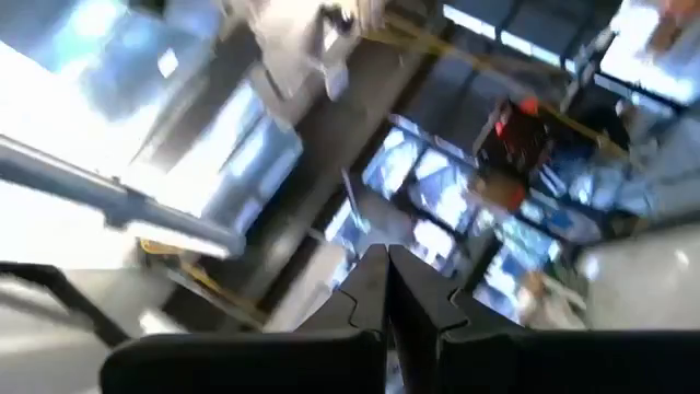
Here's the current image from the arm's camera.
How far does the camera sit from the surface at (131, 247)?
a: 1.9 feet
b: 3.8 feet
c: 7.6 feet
c
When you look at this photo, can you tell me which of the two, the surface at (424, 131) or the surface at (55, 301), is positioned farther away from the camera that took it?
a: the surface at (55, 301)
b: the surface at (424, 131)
b
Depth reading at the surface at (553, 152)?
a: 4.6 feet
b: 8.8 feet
b
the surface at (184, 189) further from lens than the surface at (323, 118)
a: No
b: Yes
a
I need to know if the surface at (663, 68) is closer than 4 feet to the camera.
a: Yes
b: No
b
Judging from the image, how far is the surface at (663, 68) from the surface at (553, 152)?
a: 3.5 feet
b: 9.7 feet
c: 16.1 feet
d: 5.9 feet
a
